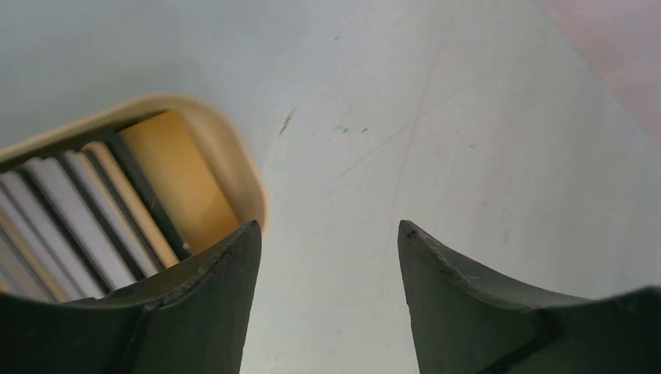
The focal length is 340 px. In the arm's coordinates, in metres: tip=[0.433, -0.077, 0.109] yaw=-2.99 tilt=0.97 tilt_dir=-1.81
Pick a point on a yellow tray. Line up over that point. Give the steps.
Yellow tray: pixel (245, 183)
Going straight down, the gripper lands at: (262, 211)
Offset right in the image ≈ -0.011 m
Offset up in the image ≈ 0.020 m
Image right, in the arm's axes = (cos(yaw), sin(yaw)) = (cos(-2.99), sin(-2.99)) = (-0.989, -0.151)
Image up, in the arm's axes = (-sin(yaw), cos(yaw)) = (0.151, -0.989)
Move = offset right · image right + offset up · image up = -0.011 · (-0.989, -0.151) + 0.020 · (0.151, -0.989) = (0.014, -0.018) m
Target = tip + move = (0.433, -0.077) + (0.014, -0.018) = (0.447, -0.095) m
Length of the move = √(0.014² + (-0.018)²) = 0.023 m
Lined up already (within 0.02 m)? 0.023 ≥ 0.02, so no
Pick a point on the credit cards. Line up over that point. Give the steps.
Credit cards: pixel (86, 218)
Going straight down, the gripper lands at: (262, 211)
Offset right in the image ≈ -0.098 m
Offset up in the image ≈ 0.003 m
Image right, in the arm's axes = (cos(yaw), sin(yaw)) = (cos(-2.99), sin(-2.99)) = (-0.989, -0.151)
Image up, in the arm's axes = (-sin(yaw), cos(yaw)) = (0.151, -0.989)
Move = offset right · image right + offset up · image up = -0.098 · (-0.989, -0.151) + 0.003 · (0.151, -0.989) = (0.097, 0.012) m
Target = tip + move = (0.433, -0.077) + (0.097, 0.012) = (0.530, -0.065) m
Length of the move = √(0.097² + 0.012²) = 0.098 m
Lined up already (within 0.02 m)? 0.098 ≥ 0.02, so no
